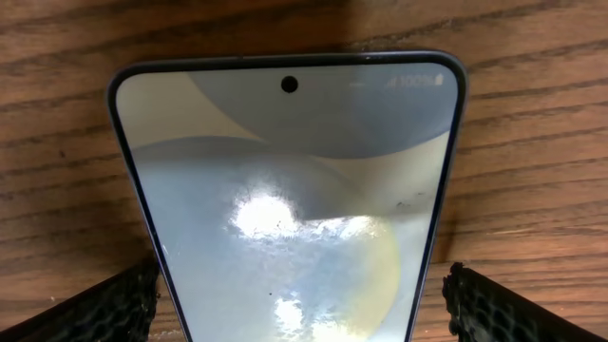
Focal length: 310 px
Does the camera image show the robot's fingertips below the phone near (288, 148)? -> yes
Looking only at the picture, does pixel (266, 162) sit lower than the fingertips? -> no
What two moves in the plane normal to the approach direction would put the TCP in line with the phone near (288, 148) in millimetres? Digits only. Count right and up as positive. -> [-3, 45]
